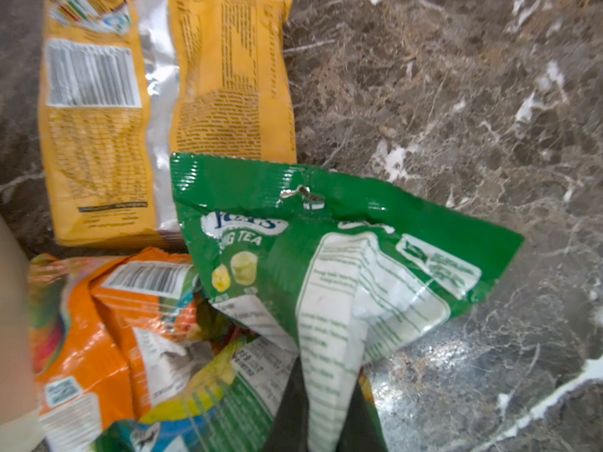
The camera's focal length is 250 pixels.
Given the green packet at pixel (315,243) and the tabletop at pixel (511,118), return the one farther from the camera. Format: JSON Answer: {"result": "tabletop"}
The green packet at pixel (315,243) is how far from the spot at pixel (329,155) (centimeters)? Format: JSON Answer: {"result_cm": 10.0}
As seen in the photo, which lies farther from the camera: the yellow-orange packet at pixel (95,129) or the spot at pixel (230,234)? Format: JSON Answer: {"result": "yellow-orange packet at pixel (95,129)"}
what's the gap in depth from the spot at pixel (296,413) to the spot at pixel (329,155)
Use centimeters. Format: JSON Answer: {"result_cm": 10.2}
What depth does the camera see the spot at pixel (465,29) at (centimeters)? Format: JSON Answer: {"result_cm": 16.1}
